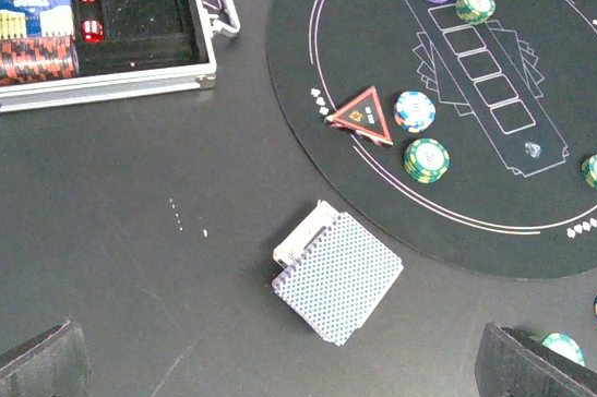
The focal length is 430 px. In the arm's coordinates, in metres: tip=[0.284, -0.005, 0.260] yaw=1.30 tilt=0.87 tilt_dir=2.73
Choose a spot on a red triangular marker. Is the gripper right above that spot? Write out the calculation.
Red triangular marker: at (361, 117)
Going straight down, the gripper lands at: (230, 377)
Gap right in the image ≈ 0.113 m
Gap up in the image ≈ 0.236 m
Image right, in the arm's axes = (cos(yaw), sin(yaw)) = (cos(1.30), sin(1.30)) = (0.267, 0.964)
Image up, in the arm's axes = (-sin(yaw), cos(yaw)) = (-0.964, 0.267)
Move = gap right · image right + gap up · image up = 0.113 · (0.267, 0.964) + 0.236 · (-0.964, 0.267) = (-0.197, 0.172) m
New position = tip + move = (0.284, -0.005) + (-0.197, 0.172) = (0.087, 0.167) m
Length of the move = √((-0.197)² + 0.172²) = 0.262 m
Lined up (within 0.02 m)? 0.262 ≥ 0.02, so no
